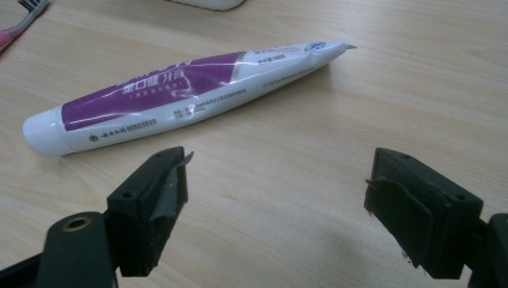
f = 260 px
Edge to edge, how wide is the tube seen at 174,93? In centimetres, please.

around 3.5 centimetres

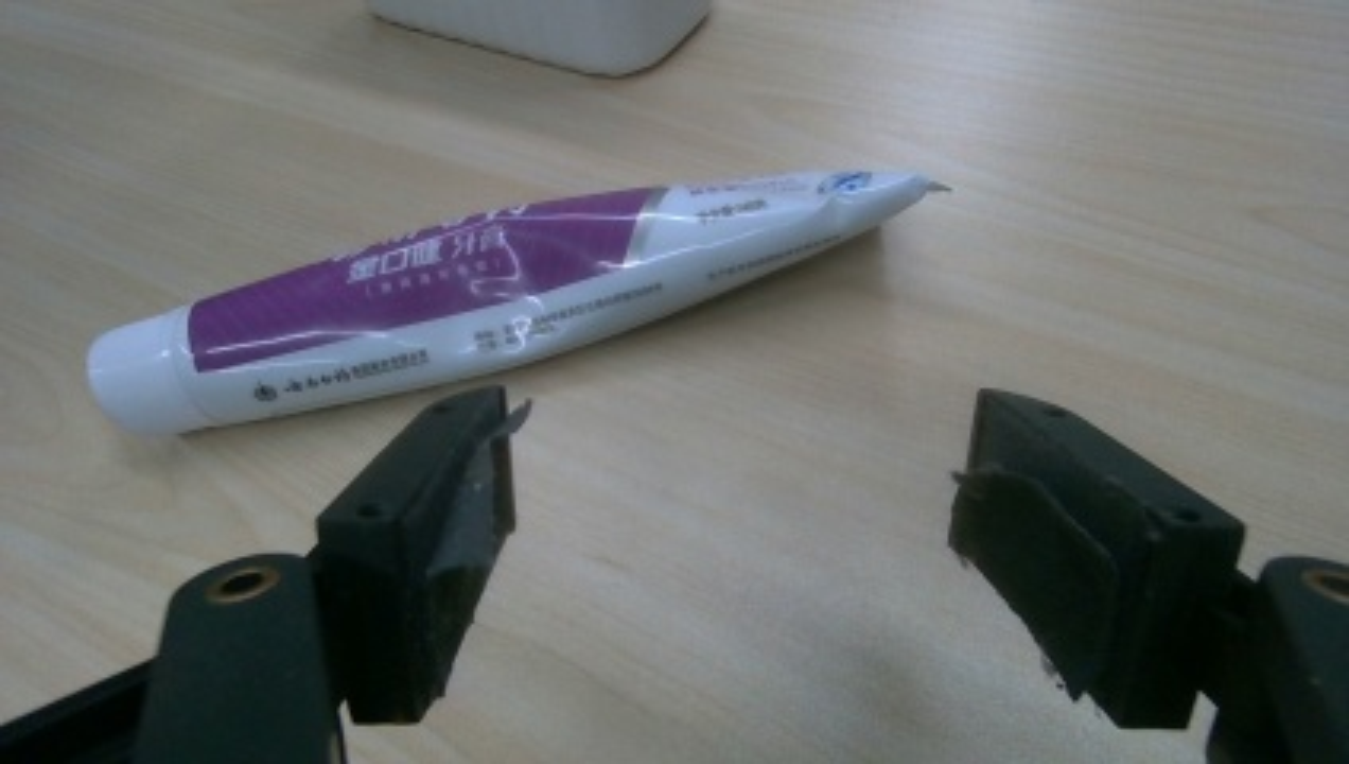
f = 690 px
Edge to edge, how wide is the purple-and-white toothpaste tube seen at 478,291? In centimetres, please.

around 3.6 centimetres

